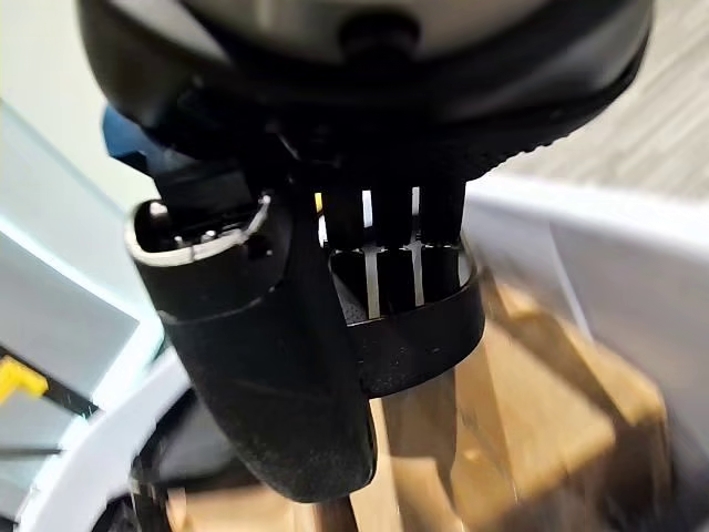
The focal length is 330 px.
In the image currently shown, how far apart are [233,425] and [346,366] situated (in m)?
0.030

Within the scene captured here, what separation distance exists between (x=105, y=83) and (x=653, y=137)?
3.878ft

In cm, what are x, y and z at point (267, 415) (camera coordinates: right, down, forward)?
(-2.0, 3.2, 7.7)

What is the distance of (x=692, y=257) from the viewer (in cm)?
12.2

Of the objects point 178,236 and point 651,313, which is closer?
point 178,236

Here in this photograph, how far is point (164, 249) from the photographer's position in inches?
2.44

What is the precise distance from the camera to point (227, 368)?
0.069 meters

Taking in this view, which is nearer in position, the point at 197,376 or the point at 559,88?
the point at 559,88

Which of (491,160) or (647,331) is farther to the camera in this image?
(647,331)

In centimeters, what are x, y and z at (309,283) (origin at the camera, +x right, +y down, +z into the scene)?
(-0.9, 0.1, 6.7)

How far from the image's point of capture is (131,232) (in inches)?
2.40

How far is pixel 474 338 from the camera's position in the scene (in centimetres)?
10.7

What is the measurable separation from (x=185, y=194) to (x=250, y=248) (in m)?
0.016

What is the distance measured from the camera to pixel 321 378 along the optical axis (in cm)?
7.4

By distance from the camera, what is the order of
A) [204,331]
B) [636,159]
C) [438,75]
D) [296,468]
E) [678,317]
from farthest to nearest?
[636,159] > [678,317] > [296,468] > [204,331] > [438,75]

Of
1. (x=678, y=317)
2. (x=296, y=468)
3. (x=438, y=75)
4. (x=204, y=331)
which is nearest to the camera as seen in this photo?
(x=438, y=75)

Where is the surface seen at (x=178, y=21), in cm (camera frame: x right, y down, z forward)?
(-2.0, -3.0, 3.8)

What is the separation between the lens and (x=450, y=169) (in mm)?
64

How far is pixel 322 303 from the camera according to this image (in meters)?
0.071

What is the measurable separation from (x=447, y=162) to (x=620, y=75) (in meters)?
0.027

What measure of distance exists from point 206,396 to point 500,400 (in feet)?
0.690

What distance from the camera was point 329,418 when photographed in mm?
80

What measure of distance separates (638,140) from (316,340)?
45.67 inches
